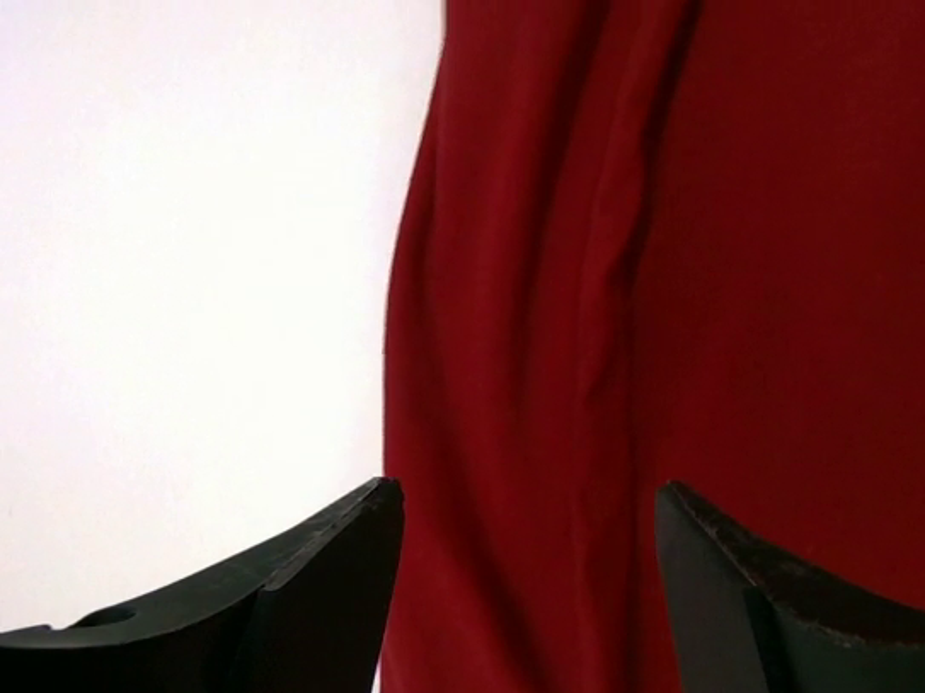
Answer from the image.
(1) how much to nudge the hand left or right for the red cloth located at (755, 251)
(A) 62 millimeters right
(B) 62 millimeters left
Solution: A
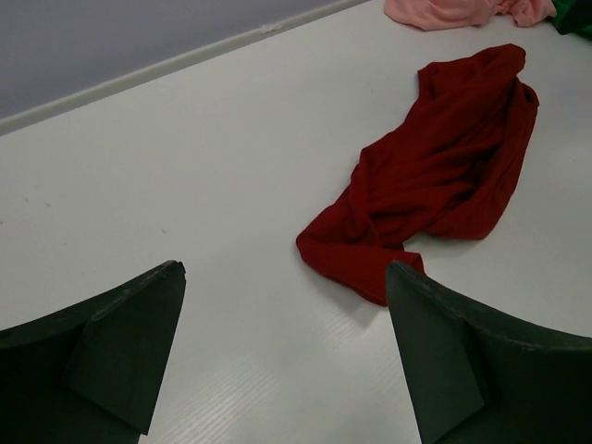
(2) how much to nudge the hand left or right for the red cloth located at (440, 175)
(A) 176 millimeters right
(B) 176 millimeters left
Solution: A
